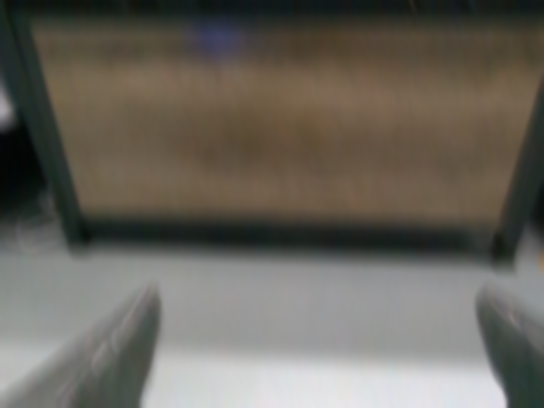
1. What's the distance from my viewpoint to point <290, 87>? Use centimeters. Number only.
75.7
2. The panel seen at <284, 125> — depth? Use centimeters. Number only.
79.4
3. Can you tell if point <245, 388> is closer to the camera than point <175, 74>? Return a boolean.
true
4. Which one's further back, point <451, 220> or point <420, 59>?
point <451, 220>
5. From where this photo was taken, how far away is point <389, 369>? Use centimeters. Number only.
67.5
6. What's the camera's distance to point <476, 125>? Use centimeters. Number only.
75.8
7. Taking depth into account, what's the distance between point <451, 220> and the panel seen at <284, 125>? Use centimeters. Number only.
43.3
